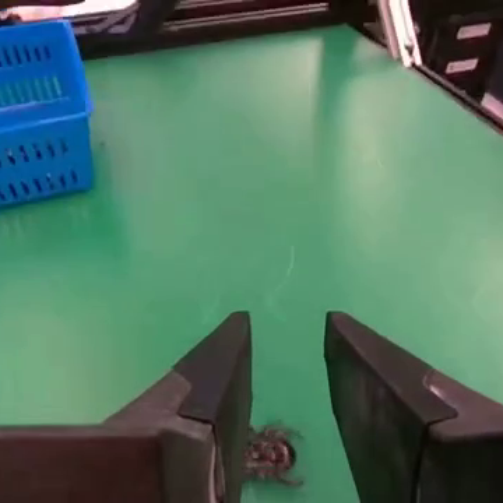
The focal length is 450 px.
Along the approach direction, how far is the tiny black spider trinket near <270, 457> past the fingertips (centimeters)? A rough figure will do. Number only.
4

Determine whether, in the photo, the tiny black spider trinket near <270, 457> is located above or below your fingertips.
below

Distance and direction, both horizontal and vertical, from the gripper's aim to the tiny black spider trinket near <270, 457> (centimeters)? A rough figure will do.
left: 0 / down: 8

